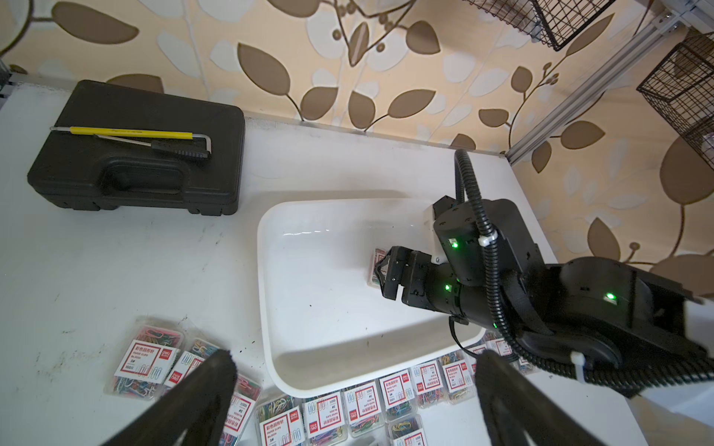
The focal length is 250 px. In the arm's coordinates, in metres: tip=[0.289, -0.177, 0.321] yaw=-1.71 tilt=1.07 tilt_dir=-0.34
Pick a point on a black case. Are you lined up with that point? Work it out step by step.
Black case: pixel (87, 172)
Going straight down, the gripper lands at: (282, 382)
Gap right in the picture ≈ -0.280 m
Gap up in the picture ≈ 0.215 m
Picture right, in the arm's axes = (cos(yaw), sin(yaw)) = (cos(-1.71), sin(-1.71)) = (-0.139, -0.990)
Picture up, in the arm's axes = (-sin(yaw), cos(yaw)) = (0.990, -0.139)
Move = gap right * picture right + gap up * picture up = -0.280 * (-0.139, -0.990) + 0.215 * (0.990, -0.139) = (0.252, 0.247) m
Target = tip + move = (0.289, -0.177) + (0.252, 0.247) = (0.541, 0.070) m
Length of the move = sqrt(0.252^2 + 0.247^2) = 0.353 m
Lined up (within 0.02 m)? 0.353 >= 0.02, so no
